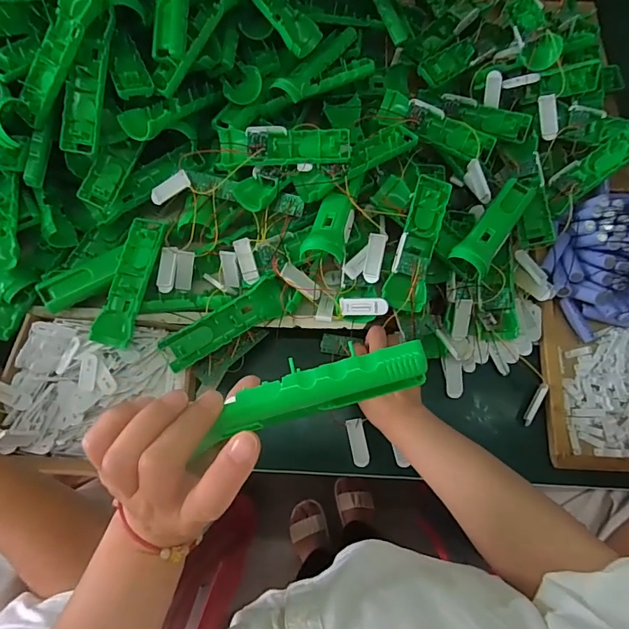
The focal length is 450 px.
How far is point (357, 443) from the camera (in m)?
0.572
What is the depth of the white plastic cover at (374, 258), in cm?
54.7
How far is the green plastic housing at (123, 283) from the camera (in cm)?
55.5
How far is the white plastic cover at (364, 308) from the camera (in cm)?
53.1
